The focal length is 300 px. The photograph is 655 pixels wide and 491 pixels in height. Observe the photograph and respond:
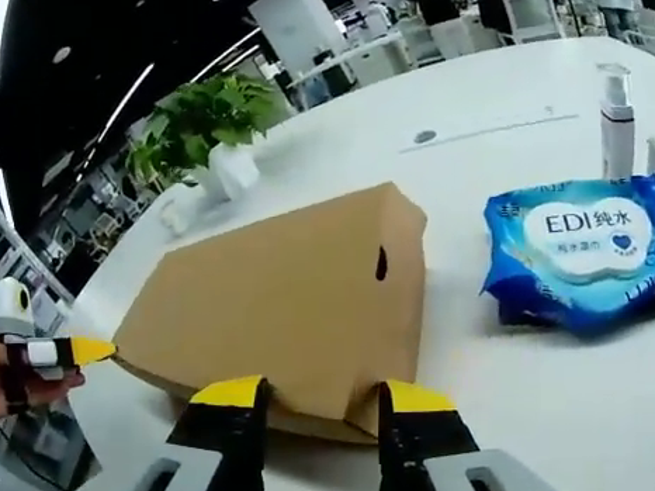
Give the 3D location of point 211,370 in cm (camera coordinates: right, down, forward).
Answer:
(-6.2, 6.7, 14.1)

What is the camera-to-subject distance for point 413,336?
0.161m

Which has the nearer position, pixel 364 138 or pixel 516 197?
pixel 516 197

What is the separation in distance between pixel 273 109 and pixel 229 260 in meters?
0.505

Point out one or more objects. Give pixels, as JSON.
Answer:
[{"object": "pump bottle", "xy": [616, 118]}]

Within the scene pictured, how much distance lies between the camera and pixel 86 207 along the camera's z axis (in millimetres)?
4610

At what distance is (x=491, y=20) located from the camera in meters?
1.655

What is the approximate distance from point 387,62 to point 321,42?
2.648 metres

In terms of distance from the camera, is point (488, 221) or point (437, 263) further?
point (437, 263)

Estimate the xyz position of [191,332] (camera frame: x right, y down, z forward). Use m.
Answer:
(-0.086, 0.056, 0.171)

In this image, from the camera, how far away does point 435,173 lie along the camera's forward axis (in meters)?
0.350

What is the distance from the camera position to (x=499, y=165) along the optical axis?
297mm

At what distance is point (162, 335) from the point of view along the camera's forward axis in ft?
0.613

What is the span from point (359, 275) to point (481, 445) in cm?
12.7

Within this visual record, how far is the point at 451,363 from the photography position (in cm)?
17.8

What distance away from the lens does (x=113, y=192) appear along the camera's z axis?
496.3 cm

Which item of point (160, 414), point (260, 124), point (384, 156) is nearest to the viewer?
point (160, 414)

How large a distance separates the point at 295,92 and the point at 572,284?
4.475 m
